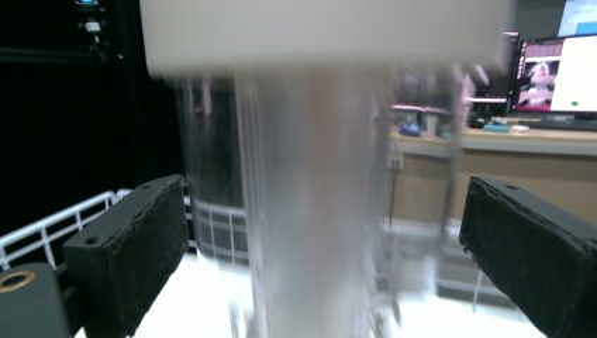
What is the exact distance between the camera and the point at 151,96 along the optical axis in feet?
4.05

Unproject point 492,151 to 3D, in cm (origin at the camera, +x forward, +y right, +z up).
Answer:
(129.0, 82.3, 7.3)

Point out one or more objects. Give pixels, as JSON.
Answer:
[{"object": "jar", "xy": [310, 211]}]

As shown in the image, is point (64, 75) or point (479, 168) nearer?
point (64, 75)

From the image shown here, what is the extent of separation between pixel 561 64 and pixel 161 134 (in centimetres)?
188.4

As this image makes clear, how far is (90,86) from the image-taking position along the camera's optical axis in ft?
3.60

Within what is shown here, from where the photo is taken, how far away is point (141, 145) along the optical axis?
1.23 metres

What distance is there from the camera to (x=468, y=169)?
134.3cm

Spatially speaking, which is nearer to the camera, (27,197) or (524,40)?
(27,197)

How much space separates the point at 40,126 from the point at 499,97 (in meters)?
1.99

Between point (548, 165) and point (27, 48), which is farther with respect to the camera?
point (548, 165)

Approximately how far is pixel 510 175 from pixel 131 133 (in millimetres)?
1576

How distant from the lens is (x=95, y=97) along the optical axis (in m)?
1.11

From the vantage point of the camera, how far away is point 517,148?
1234 millimetres

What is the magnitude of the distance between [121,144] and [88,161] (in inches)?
5.70

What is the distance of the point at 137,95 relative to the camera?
1.19m

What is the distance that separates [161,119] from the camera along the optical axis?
1283 millimetres

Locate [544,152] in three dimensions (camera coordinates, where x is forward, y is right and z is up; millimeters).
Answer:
(1224, 993, 64)
